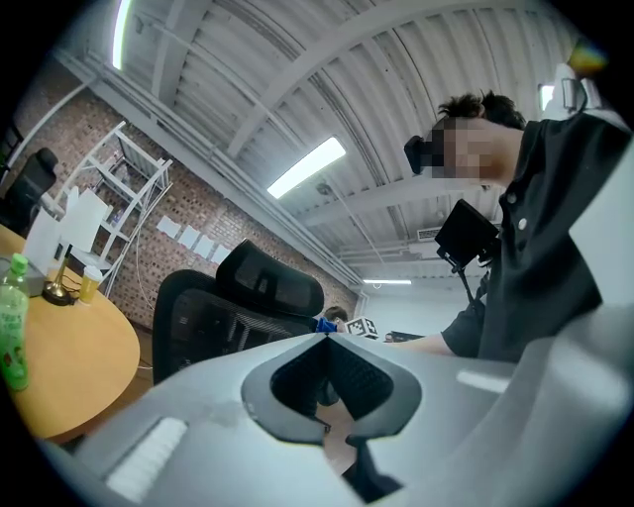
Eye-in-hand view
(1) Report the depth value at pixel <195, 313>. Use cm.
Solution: 23.5 centimetres.
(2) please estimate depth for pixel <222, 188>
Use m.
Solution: 2.082 metres, roughly.
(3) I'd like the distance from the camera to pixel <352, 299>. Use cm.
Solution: Around 474.9 centimetres.
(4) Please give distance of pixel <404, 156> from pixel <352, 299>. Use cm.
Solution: Looks like 421.2 centimetres.
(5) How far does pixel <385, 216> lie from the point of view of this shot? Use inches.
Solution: That's 92.0 inches.
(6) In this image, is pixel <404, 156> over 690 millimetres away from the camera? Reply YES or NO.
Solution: YES.
